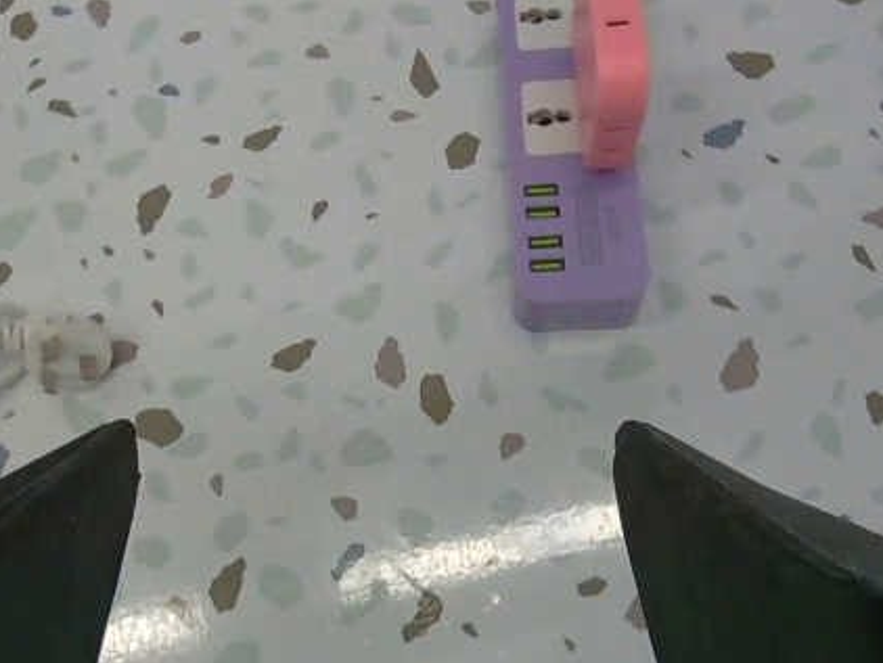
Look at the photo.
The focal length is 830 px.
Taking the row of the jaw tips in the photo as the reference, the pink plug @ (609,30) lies above it.
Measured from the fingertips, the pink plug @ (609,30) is 0.181 m away.
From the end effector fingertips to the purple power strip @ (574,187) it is 0.194 m.
